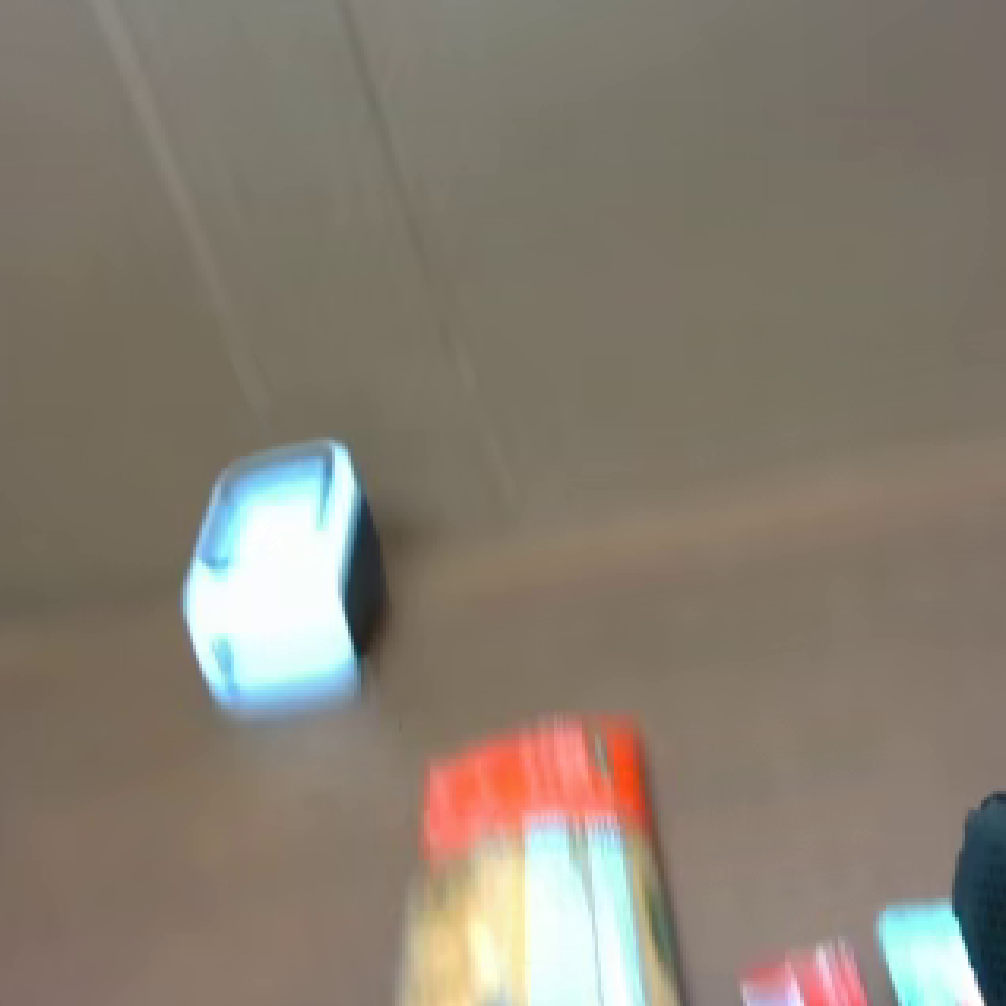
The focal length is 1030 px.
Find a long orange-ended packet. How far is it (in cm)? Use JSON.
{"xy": [539, 925], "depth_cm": 30.7}
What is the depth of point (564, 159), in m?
0.57
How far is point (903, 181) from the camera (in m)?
0.54
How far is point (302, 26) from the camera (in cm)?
57.0
